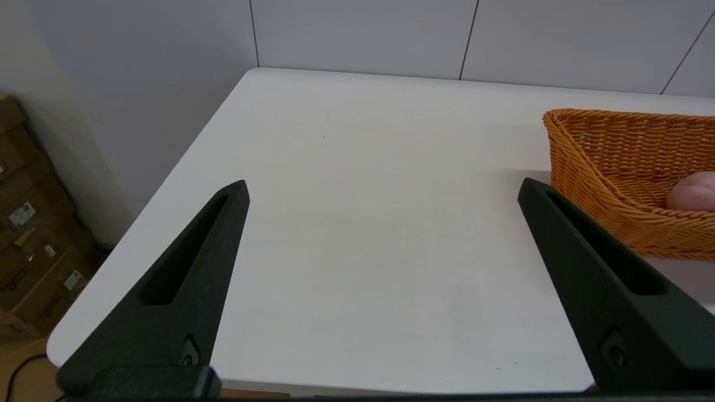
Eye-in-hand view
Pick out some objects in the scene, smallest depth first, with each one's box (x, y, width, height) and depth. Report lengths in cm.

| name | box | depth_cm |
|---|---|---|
| brown wicker basket | [544, 109, 171, 151] | 46.8 |
| brown cardboard box | [0, 126, 39, 55] | 84.3 |
| brown cardboard box | [0, 152, 52, 59] | 85.5 |
| brown cardboard box | [0, 219, 92, 93] | 89.1 |
| brown cardboard box | [0, 175, 73, 77] | 94.1 |
| brown cardboard box | [0, 246, 95, 95] | 95.3 |

